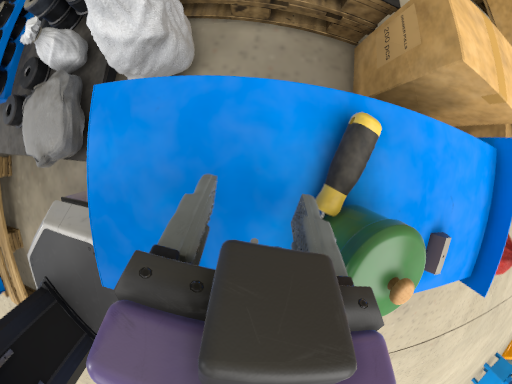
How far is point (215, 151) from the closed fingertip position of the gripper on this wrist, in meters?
0.074

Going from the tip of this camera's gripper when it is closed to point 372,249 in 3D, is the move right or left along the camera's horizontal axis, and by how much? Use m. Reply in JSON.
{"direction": "right", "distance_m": 0.080}

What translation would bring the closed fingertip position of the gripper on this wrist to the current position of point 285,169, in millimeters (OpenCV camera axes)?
(28, -28, 50)

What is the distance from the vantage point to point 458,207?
229mm

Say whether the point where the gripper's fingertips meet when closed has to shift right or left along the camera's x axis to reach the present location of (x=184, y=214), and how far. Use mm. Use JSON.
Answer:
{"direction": "left", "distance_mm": 36}

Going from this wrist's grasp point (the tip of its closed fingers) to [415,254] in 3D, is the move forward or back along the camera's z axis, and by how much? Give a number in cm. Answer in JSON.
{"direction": "back", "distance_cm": 2.5}

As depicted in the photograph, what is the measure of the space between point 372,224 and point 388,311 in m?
0.082

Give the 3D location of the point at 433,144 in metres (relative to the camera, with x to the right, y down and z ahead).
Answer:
(0.230, -0.062, 0.211)

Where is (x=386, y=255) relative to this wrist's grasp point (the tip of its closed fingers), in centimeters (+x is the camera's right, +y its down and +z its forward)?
(9.3, 3.9, -2.7)

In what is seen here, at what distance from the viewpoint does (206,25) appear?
1.634 ft

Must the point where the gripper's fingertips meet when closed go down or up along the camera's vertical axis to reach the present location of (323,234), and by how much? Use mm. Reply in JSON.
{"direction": "down", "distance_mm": 17}

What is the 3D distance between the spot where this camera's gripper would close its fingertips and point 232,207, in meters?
0.059

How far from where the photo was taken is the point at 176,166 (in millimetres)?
202

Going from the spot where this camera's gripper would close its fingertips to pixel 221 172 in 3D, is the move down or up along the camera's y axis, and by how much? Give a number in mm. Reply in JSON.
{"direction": "up", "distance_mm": 25}

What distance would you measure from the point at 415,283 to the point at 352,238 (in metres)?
0.079

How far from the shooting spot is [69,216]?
1.173ft

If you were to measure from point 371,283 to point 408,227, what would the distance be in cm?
5.1

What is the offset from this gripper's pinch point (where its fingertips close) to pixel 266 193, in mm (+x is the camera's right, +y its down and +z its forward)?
(10, -5, 53)

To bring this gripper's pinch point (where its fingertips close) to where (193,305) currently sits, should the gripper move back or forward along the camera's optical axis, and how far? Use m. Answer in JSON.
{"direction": "back", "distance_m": 0.101}

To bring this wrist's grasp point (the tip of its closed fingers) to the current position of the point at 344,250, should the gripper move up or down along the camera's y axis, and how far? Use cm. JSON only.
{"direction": "down", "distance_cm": 3.7}
